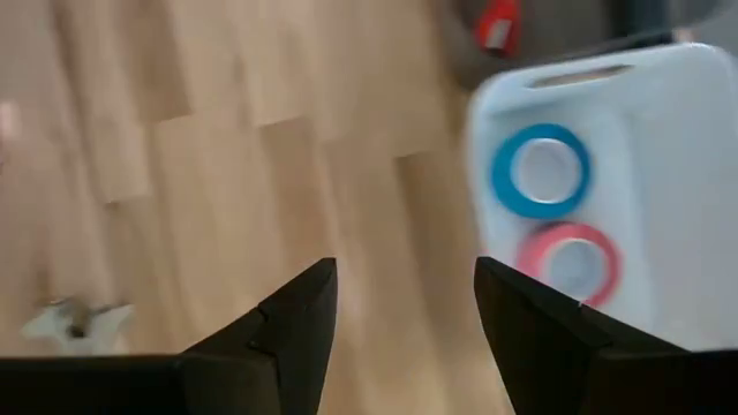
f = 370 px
The lateral move that lines the hand up with the blue tape at x=528, y=208 is 0.09 m to the right.
The up/down move of the end effector in its own frame that lines it up with the white plastic bin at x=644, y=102 is 0.04 m up.
The Euclidean distance from the gripper fingertips to the pink tape at x=565, y=231 is 0.18 m.
